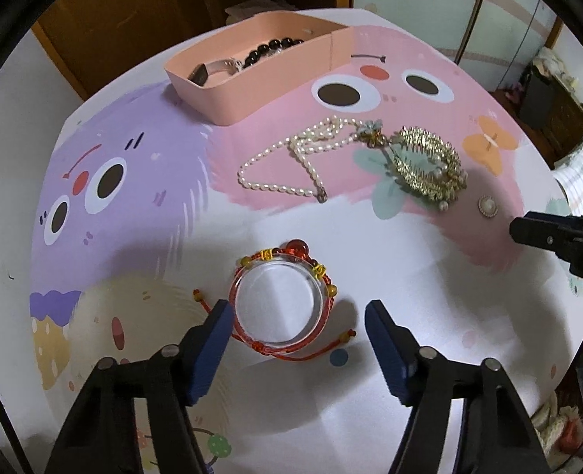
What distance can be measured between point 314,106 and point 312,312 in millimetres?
173

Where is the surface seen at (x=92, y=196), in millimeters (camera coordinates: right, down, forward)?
(-210, -44, 186)

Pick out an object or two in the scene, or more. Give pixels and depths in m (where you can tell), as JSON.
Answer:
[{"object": "clear bangle", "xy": [282, 303]}, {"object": "pink box", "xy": [255, 84], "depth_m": 0.173}, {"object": "black bead bracelet", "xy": [270, 48]}, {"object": "pearl ring", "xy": [487, 206]}, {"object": "gold hair ornament", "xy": [426, 166], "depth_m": 0.162}, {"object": "watch", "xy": [216, 69], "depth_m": 0.223}]

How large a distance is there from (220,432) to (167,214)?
0.160 meters

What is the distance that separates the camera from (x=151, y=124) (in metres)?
0.211

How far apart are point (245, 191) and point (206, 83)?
0.169 m

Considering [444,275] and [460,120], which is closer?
[444,275]

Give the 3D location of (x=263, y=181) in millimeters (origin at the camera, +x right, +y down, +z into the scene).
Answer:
(-20, -40, 169)

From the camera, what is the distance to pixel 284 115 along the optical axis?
0.193 meters

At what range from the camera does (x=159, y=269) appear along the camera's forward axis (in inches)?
5.97

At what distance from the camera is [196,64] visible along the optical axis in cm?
21.9

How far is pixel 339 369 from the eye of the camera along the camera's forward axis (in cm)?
12.1

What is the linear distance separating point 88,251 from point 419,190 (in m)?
0.282

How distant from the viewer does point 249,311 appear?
13.7cm

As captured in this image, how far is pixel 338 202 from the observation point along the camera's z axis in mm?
158

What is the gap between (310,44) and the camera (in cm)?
17.0

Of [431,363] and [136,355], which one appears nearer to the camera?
[431,363]

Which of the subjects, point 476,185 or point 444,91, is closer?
point 476,185
